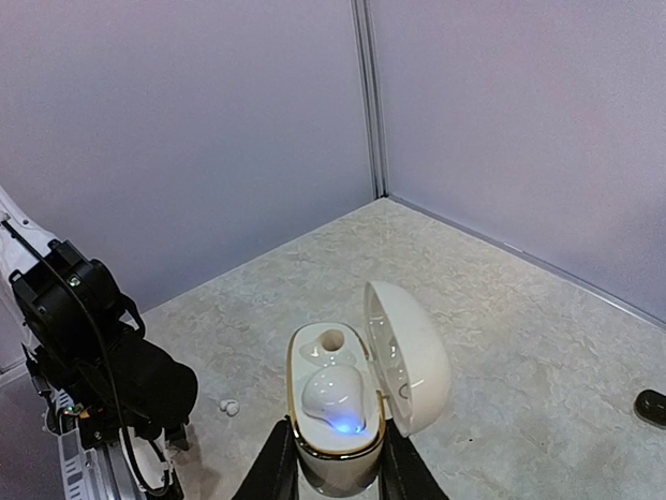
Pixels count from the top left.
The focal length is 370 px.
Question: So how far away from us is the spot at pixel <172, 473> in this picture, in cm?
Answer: 28.9 cm.

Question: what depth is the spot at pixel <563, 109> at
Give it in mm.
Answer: Maybe 467 mm.

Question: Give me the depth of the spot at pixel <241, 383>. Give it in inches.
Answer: It's about 19.0 in away.

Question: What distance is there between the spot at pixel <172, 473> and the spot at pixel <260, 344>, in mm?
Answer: It's about 270 mm.

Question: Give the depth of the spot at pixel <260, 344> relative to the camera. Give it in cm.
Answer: That's 54.4 cm.

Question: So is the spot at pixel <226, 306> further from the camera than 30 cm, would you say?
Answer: Yes

